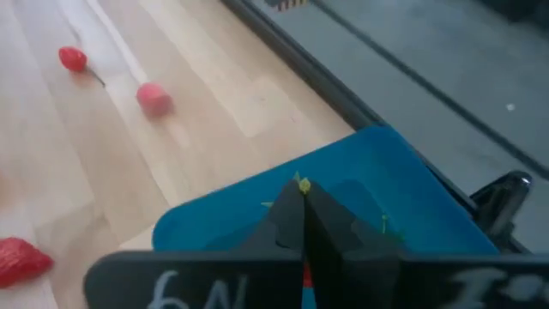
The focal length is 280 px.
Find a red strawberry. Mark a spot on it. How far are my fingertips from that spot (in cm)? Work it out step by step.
Where the fingertips would meet: at (300, 200), depth ≈ 10.9 cm
Red strawberry: at (73, 58), depth ≈ 29.6 cm
Ahead = object depth - fingertip depth = 29.6 - 10.9 = 18.7 cm
Right of the fingertips ≈ -22.5 cm
Down from the fingertips ≈ -11.9 cm
Distance = sqrt(ahead^2 + right^2 + down^2) = sqrt(18.7^2 + (-22.5)^2 + (-11.9)^2) = 31.6 cm
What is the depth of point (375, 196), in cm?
25.6
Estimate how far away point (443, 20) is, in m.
1.966
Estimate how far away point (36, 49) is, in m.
0.321
